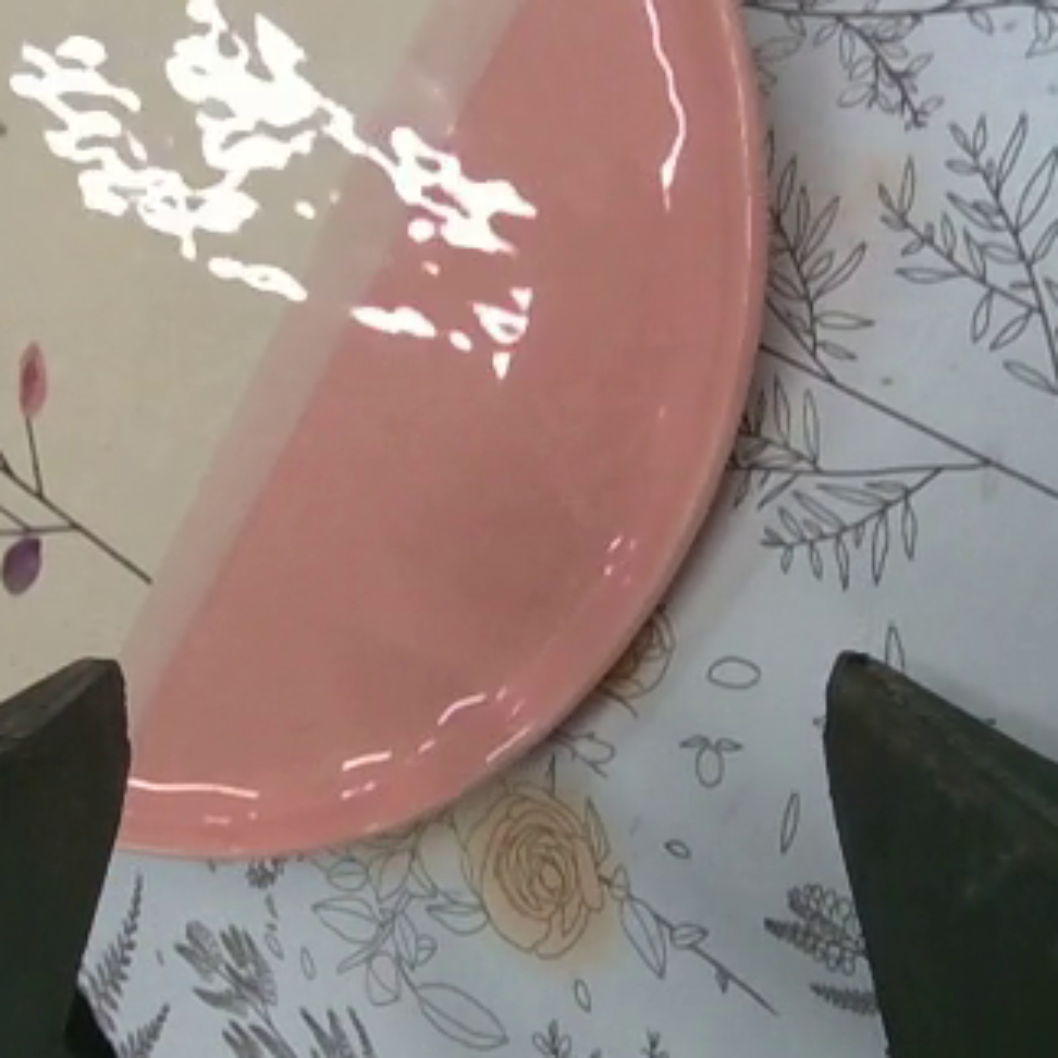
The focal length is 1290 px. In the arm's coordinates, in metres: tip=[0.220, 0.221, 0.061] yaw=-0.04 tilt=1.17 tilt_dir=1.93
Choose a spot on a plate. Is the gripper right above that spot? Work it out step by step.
Plate: at (302, 66)
Where the gripper would land: (712, 693)
Gap right in the picture ~ -0.035 m
Gap up in the picture ~ 0.090 m
Picture right, in the arm's axes = (cos(yaw), sin(yaw)) = (cos(-0.04), sin(-0.04)) = (0.999, -0.040)
Picture up, in the arm's axes = (-sin(yaw), cos(yaw)) = (0.040, 0.999)
Move = gap right * picture right + gap up * picture up = -0.035 * (0.999, -0.040) + 0.090 * (0.040, 0.999) = (-0.031, 0.091) m
Target = tip + move = (0.220, 0.221) + (-0.031, 0.091) = (0.189, 0.312) m
Length of the move = sqrt((-0.031)**2 + 0.091**2) = 0.096 m
Lined up (within 0.02 m)? 0.096 >= 0.02, so no
